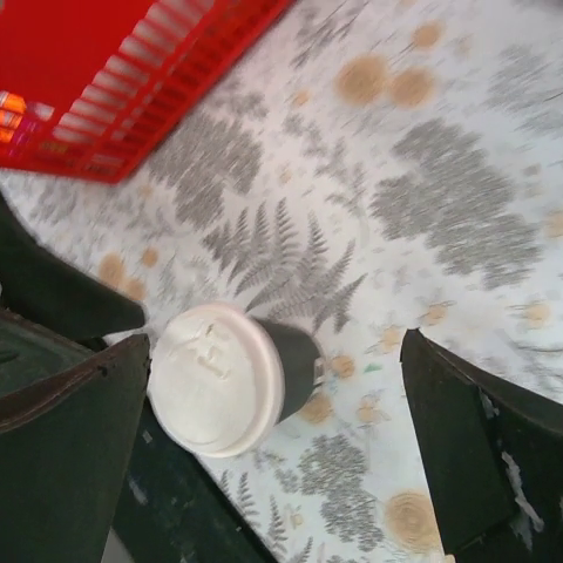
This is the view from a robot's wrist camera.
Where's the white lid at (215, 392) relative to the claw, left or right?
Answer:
left
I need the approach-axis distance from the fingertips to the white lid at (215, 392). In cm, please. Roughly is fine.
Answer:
4 cm
